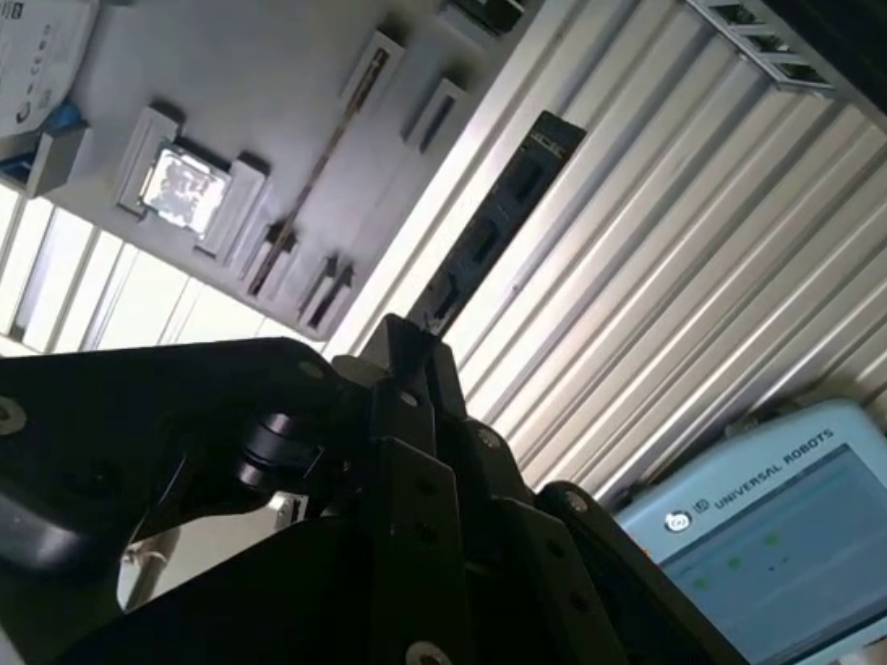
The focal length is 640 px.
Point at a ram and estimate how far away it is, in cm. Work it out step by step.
Location: (497, 219)
Edge pixels: (427, 327), (564, 121)
Span in pixels = √((564 - 427)² + (327 - 121)²) = 247 px
Real span ≈ 5.3 cm
Depth = focal length · real span / span in pixels = 640 · 5.3 / 247 = 13.7 cm
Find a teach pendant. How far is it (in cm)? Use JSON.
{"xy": [779, 542], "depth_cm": 41.9}
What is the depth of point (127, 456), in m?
0.08
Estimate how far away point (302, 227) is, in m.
0.34
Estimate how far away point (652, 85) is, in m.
0.31
